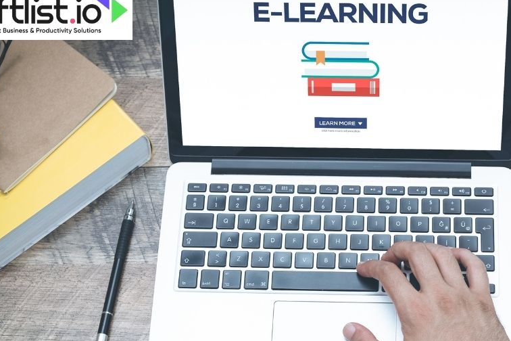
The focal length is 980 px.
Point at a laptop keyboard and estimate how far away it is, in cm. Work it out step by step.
Location: (320, 233)
Opposite edges: (184, 245), (493, 219)
Apparent size = √((493 - 184)² + (245 - 219)²) = 310 px
Actual size ≈ 27.4 cm
Distance from the camera = focal length · actual size / apparent size = 980 · 27.4 / 310 = 86.6 cm
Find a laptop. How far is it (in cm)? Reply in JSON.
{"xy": [328, 141], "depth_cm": 87.5}
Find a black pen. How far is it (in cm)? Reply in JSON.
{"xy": [115, 281], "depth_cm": 86.5}
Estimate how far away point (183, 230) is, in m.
0.868
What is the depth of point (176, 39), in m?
0.856
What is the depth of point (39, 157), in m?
0.883
